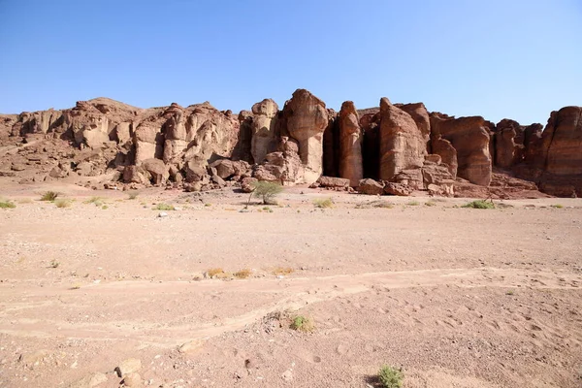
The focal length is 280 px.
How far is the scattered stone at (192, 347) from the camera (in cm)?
331.2
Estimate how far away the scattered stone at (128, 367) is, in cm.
289.3
